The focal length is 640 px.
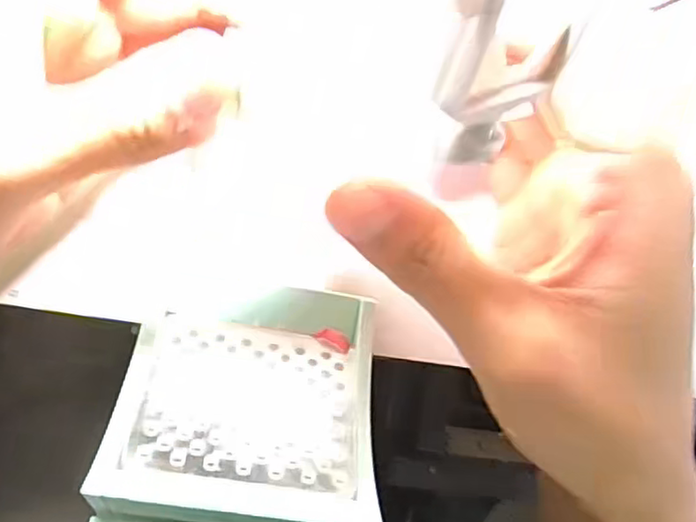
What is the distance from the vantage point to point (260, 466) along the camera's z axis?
0.173 m

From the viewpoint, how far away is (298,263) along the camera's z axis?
0.235 m

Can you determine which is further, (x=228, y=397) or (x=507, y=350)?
(x=228, y=397)

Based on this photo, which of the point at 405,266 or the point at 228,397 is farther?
the point at 228,397

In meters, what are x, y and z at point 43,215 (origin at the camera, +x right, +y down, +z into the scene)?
(-0.093, -0.013, 0.196)

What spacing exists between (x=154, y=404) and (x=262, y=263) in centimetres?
7.0

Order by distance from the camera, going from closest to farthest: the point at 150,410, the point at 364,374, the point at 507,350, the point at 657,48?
the point at 507,350 < the point at 150,410 < the point at 364,374 < the point at 657,48

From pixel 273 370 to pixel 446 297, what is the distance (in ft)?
0.236

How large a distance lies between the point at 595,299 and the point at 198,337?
122mm

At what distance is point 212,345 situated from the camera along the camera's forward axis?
208 millimetres

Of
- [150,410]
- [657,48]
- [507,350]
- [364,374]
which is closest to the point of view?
[507,350]

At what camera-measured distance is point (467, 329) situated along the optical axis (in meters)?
0.159

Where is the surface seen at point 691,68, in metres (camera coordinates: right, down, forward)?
(0.133, -0.074, 0.260)

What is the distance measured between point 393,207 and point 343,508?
80mm

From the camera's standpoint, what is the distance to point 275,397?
196mm

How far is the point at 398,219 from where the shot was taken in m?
0.157

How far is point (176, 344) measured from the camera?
0.666ft

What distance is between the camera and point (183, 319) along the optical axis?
0.698 feet

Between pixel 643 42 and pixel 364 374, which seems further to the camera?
pixel 643 42

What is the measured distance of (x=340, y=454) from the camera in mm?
183

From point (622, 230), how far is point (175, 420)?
12.7cm

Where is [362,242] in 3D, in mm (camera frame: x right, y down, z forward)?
(4, -4, 162)

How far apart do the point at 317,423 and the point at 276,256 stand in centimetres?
6.9
